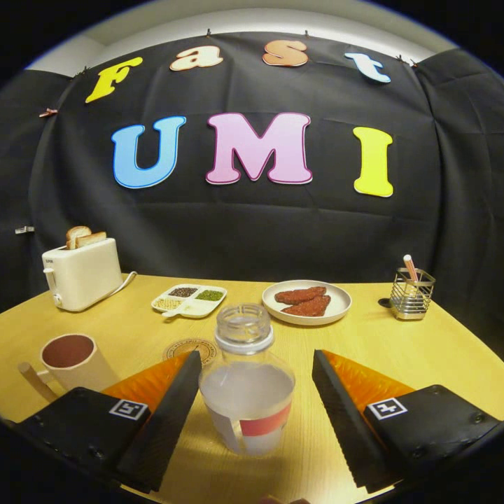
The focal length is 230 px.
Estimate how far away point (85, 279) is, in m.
0.431
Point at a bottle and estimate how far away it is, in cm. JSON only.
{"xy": [248, 376], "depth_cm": 11.4}
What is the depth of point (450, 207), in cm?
63.9
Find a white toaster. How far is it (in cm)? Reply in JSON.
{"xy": [83, 275], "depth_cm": 42.4}
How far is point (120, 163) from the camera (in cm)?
67.0
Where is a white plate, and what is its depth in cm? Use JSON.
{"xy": [335, 317], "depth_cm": 38.5}
